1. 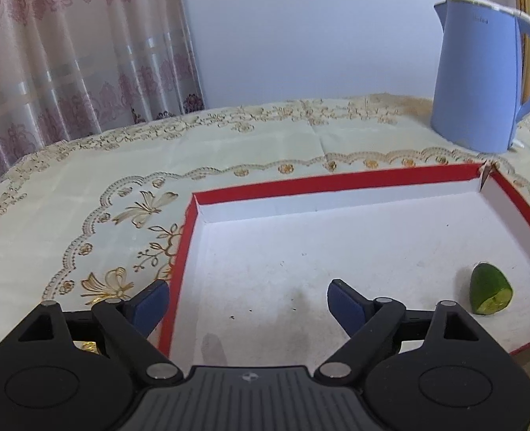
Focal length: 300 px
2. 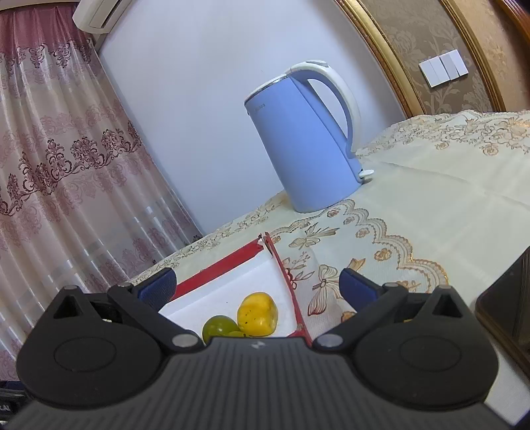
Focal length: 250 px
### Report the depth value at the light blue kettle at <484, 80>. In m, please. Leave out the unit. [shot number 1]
0.300

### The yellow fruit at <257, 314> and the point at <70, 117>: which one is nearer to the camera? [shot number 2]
yellow fruit at <257, 314>

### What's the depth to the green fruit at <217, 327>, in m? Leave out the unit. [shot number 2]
0.201

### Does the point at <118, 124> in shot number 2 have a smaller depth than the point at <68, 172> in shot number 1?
No

